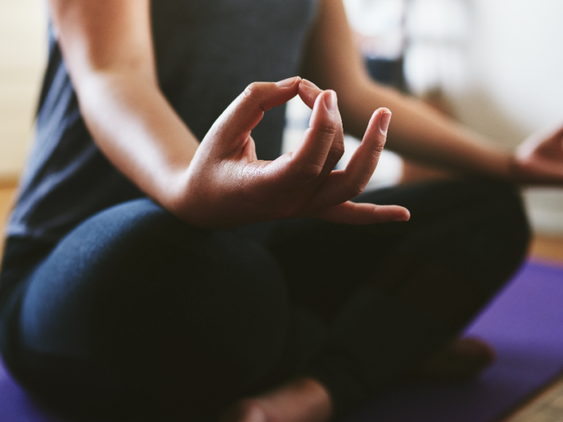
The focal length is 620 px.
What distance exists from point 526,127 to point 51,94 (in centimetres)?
194

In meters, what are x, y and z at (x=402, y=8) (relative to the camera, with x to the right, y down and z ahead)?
(0.47, -0.79, 2.41)

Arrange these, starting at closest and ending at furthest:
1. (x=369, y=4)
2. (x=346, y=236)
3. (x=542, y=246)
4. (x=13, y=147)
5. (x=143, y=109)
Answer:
(x=143, y=109)
(x=346, y=236)
(x=542, y=246)
(x=369, y=4)
(x=13, y=147)

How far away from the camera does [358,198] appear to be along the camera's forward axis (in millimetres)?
370

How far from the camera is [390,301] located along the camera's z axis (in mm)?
631

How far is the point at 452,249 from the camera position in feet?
2.20

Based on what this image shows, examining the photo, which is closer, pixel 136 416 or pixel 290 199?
pixel 290 199

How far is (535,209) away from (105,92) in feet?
6.76

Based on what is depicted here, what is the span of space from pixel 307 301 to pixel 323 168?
16.0 inches

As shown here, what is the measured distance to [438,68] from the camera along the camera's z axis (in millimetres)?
2372

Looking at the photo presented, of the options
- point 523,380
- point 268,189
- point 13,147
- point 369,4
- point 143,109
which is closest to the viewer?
point 268,189

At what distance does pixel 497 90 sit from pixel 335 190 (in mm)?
2108

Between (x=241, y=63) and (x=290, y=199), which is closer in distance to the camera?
(x=290, y=199)

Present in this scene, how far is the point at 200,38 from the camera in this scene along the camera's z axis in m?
0.50

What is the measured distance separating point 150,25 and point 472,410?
0.51 meters

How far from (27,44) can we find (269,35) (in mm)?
2929

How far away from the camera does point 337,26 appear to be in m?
0.66

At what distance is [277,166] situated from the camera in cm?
27

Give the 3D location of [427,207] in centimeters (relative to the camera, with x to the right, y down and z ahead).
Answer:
(16, 0, 69)

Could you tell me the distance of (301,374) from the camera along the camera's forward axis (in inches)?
21.9

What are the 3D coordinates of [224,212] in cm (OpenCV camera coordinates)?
(-3, 0, 32)

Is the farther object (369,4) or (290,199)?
(369,4)

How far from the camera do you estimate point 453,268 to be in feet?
2.17
